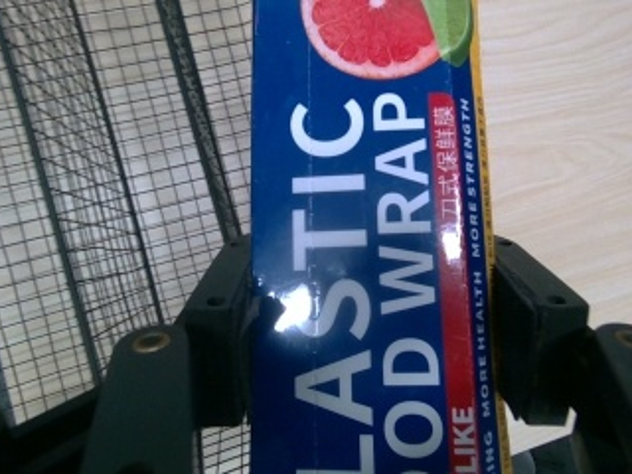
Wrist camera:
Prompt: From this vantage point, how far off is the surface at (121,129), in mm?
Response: 334 mm

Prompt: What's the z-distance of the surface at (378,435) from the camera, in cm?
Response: 7.4 cm

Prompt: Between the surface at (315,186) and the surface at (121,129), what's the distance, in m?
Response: 0.303 m

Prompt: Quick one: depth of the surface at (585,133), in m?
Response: 0.394 m

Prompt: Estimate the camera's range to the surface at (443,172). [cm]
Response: 8.0 cm

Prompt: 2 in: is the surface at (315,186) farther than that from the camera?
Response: yes

